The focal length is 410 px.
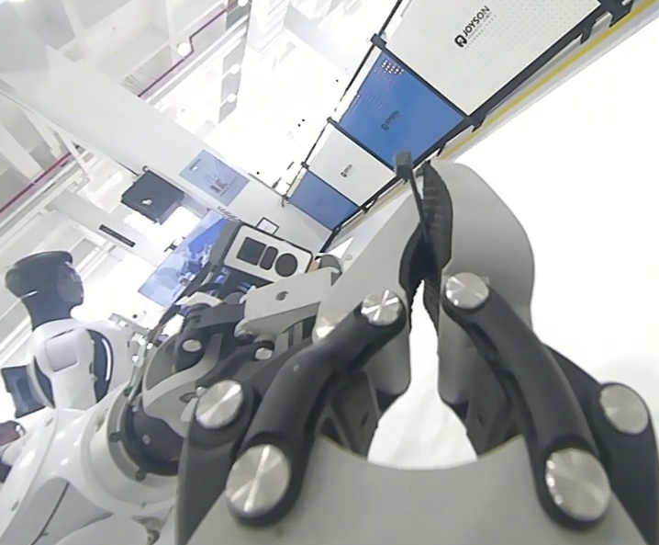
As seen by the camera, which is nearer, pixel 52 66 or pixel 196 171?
pixel 52 66

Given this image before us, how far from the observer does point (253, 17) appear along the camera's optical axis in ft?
16.216

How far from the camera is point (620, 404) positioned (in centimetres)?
6.4

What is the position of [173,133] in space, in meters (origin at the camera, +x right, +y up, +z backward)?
(-1.411, 1.349, -4.270)

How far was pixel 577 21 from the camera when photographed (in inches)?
73.27

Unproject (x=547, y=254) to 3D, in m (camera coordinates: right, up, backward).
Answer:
(0.176, 0.012, -0.305)

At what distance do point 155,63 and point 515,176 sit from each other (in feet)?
17.291

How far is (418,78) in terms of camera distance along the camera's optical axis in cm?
290.8

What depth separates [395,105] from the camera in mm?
3304

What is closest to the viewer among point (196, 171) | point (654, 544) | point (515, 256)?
point (654, 544)

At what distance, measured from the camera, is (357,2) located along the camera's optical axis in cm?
483.7

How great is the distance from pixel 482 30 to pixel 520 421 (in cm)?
283.8

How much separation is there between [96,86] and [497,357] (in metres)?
4.632

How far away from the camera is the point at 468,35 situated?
7.682 ft

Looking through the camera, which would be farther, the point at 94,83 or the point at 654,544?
the point at 94,83

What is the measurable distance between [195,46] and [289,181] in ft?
6.118

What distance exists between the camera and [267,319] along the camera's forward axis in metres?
0.268

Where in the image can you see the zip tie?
(405, 163)
